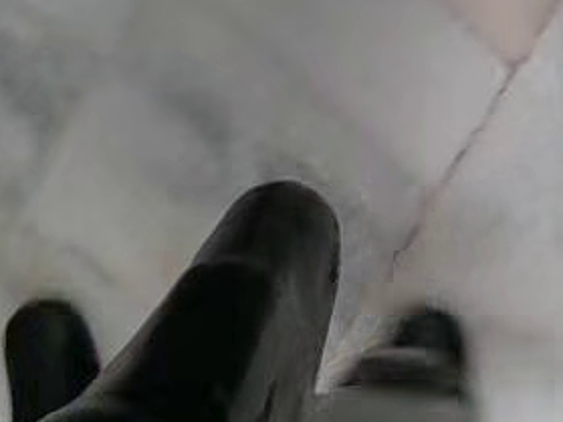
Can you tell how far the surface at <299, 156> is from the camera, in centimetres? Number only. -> 65.8
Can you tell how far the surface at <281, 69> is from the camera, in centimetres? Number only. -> 66.0
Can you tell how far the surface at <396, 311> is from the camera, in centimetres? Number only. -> 64.3
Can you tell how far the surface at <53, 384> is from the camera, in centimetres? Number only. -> 67.0
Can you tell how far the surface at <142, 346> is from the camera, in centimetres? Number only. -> 6.9
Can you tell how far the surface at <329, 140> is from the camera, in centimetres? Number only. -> 65.3
